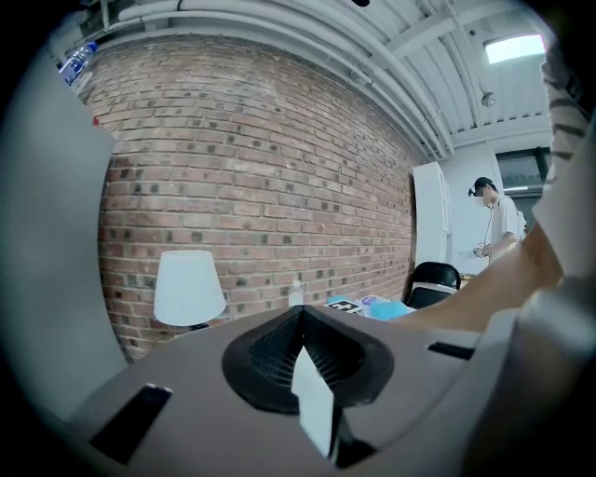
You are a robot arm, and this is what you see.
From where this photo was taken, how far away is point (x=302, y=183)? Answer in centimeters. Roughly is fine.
64 centimeters.
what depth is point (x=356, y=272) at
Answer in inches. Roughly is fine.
32 inches.
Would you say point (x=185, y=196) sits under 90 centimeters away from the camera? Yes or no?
Yes.
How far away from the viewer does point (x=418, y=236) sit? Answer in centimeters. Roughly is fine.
111 centimeters.
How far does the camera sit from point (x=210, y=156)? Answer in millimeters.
459 millimeters.
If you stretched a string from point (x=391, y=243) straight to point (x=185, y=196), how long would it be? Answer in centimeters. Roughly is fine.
131 centimeters.
